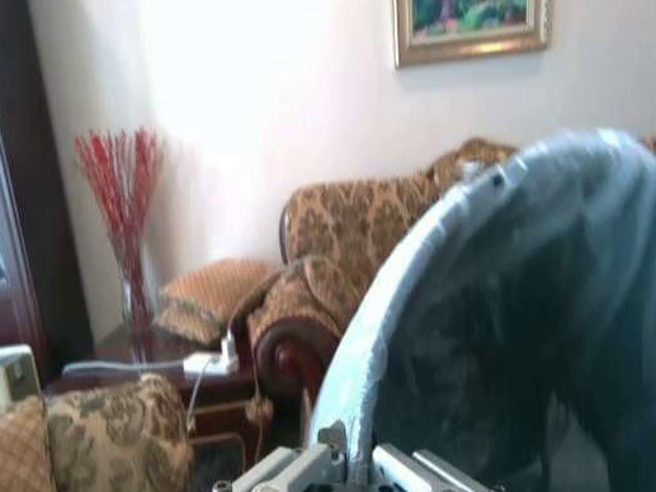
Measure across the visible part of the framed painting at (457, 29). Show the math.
Physical size ≈ 80.6 cm
Edges: (395, 29), (550, 29)
Size in pixels = 550 - 395 = 155 px
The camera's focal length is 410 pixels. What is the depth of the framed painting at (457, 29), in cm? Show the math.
Depth = focal length * physical size / size in pixels = 410 * 80.6 / 155 = 213.2 cm
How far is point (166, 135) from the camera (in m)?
2.118
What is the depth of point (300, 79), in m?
2.103
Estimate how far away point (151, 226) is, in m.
2.189
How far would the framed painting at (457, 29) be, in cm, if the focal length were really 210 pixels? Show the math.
Depth = focal length * physical size / size in pixels = 210 * 80.6 / 155 = 109.2 cm
